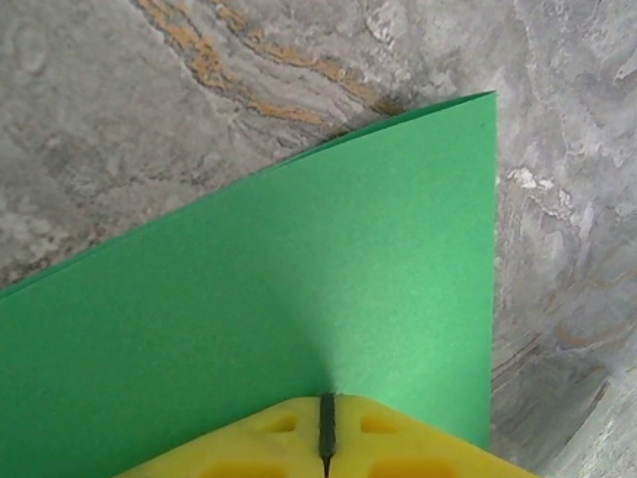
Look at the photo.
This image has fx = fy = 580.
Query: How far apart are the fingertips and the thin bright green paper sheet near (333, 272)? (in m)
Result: About 0.03 meters from the thin bright green paper sheet near (333, 272).
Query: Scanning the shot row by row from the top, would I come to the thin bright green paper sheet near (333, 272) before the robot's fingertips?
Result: Yes.
